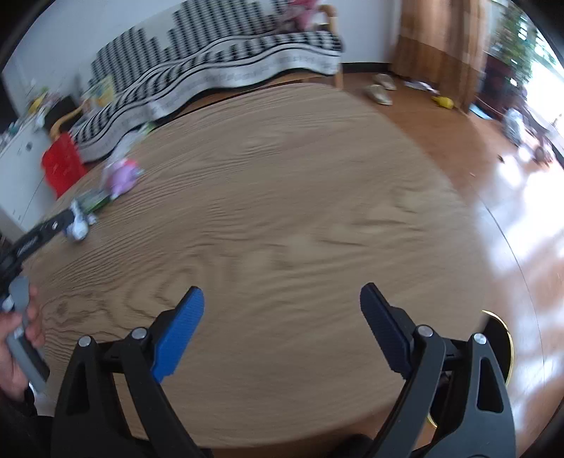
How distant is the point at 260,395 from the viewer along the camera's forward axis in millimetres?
125

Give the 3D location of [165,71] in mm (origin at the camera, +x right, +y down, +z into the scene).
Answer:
(-591, -797, 738)

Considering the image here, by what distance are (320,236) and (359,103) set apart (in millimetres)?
272

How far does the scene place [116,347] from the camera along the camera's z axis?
0.057 meters

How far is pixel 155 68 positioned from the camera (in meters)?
0.878

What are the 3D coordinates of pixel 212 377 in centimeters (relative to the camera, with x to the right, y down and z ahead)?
(-5.6, 11.6, 13.5)

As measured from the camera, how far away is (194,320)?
0.307ft

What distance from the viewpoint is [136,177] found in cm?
26.9

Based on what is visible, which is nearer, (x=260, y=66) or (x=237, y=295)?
(x=237, y=295)

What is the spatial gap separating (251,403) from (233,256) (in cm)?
12.7

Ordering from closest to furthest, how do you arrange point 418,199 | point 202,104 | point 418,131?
1. point 418,199
2. point 202,104
3. point 418,131

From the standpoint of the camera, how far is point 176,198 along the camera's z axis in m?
0.244

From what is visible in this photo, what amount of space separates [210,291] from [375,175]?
202 millimetres

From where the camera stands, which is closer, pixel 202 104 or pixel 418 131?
pixel 202 104

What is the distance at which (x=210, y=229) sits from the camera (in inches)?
8.25

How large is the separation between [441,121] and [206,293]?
1532mm

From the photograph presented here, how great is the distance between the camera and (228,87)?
0.760m
